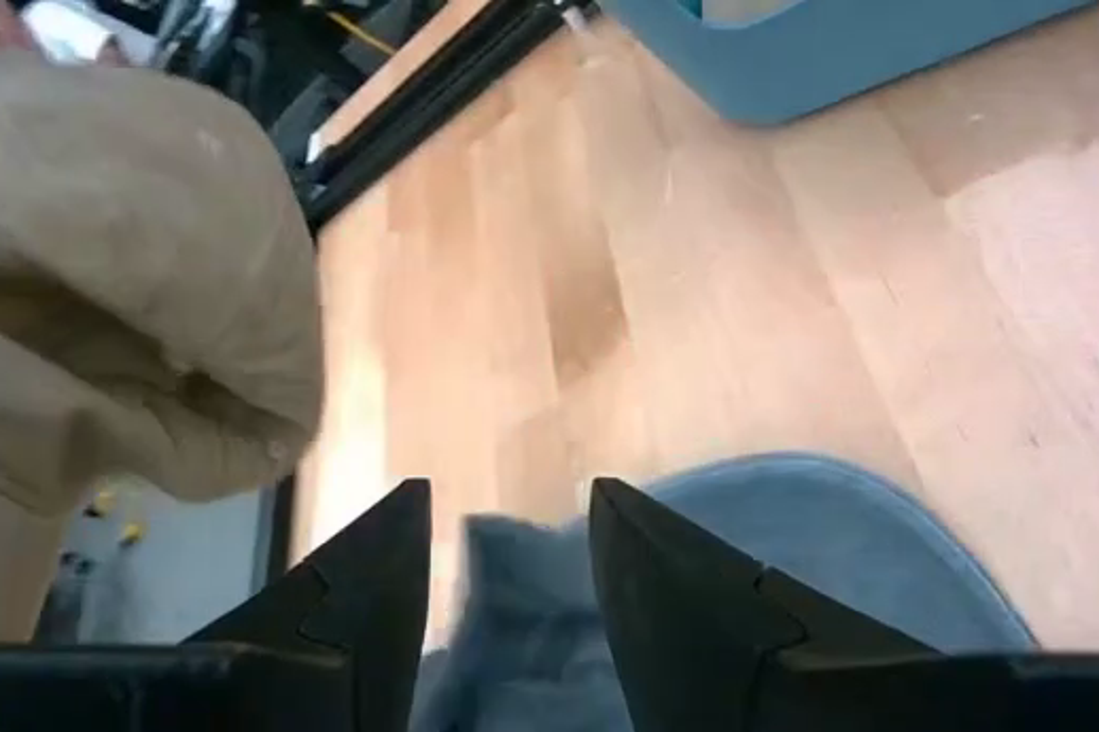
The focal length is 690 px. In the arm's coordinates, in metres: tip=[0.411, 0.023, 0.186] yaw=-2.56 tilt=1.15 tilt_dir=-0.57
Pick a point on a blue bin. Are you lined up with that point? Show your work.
Blue bin: pixel (771, 66)
Where the gripper would land if it went straight down: (888, 703)
Error right in the picture ≈ 0.057 m, ignoring height (the point only appears left of the landing spot because of the viewpoint)
Error up in the picture ≈ 0.250 m
Picture right, in the arm's axes = (cos(yaw), sin(yaw)) = (cos(-2.56), sin(-2.56)) = (-0.836, -0.549)
Picture up, in the arm's axes = (-sin(yaw), cos(yaw)) = (0.549, -0.836)
Move = error right × picture right + error up × picture up = 0.057 × (-0.836, -0.549) + 0.250 × (0.549, -0.836) = (0.090, -0.240) m
Goal = tip + move = (0.411, 0.023) + (0.090, -0.240) = (0.501, -0.217) m
Length of the move = √(0.090² + (-0.240)²) = 0.256 m
Lined up (within 0.02 m)? 0.256 ≥ 0.02, so no
